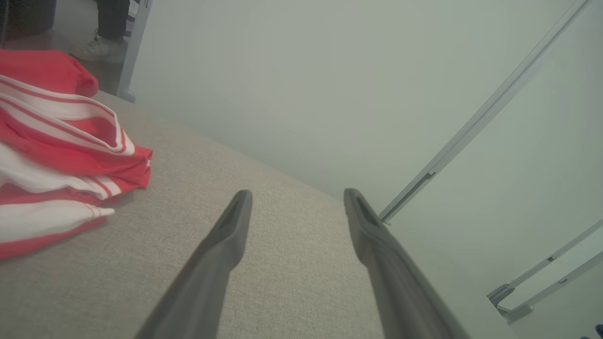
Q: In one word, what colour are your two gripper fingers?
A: Grey
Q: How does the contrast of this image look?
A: The image looks hazy and washed out, with low contrast.
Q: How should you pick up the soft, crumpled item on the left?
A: Pinch a raised fold gently
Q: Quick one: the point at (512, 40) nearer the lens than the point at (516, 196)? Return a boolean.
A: True
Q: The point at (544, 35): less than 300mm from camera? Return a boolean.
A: False
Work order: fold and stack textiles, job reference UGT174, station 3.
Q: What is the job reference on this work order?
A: UGT174
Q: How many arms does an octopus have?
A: An octopus has eight arms.
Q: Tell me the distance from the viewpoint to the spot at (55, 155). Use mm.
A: Depth: 172mm.
